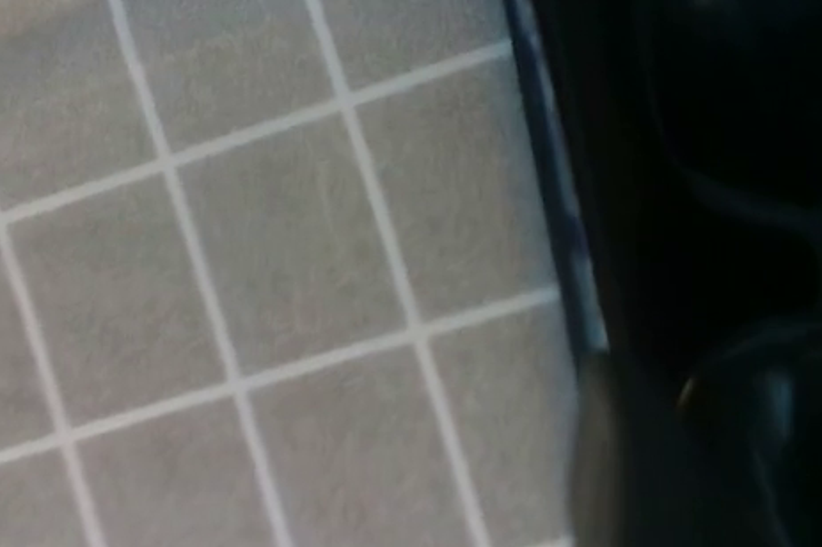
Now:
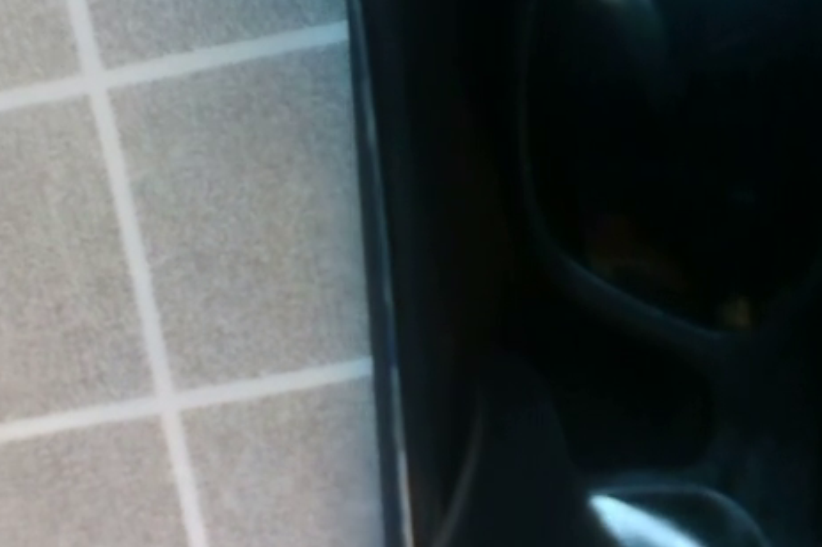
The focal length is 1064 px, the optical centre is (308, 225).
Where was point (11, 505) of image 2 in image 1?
[309, 421]
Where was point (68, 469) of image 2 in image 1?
[348, 390]
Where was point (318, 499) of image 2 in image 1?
[541, 396]
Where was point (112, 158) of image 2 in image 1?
[361, 156]
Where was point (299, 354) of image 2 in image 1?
[514, 285]
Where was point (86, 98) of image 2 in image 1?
[340, 114]
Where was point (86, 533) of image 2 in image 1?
[366, 438]
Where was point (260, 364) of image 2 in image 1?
[485, 297]
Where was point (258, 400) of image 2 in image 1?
[486, 324]
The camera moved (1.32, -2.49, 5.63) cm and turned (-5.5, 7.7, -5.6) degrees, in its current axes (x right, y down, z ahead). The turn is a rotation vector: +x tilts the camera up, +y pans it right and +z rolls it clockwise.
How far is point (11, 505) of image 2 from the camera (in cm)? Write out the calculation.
Same point in image 1: (309, 421)
Lens distortion: small
With the camera's turn undone = (309, 421) rotated by (5.5, -7.7, 5.6) degrees = (152, 311)
Disparity in y = 311 - 505 = -194 px
Pixels from centre = 311 - 225 = 86 px
Depth = (focal length * move down - pixels from centre * move ahead) / disparity = (1064 * (-2.49) - 86 * 5.63) / (-194) = (-2649.36 - 484.18) / (-194) = -3133.54 / (-194) = 16.2 cm
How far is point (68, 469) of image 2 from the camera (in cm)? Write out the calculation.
Same point in image 1: (348, 390)
Lens distortion: small
With the camera's turn undone = (348, 390) rotated by (5.5, -7.7, 5.6) degrees = (194, 283)
Disparity in y = 283 - 469 = -186 px
Pixels from centre = 283 - 225 = 58 px
Depth = (focal length * move down - pixels from centre * move ahead) / disparity = (1064 * (-2.49) - 58 * 5.63) / (-186) = (-2649.36 - 326.54) / (-186) = -2975.9 / (-186) = 16.0 cm
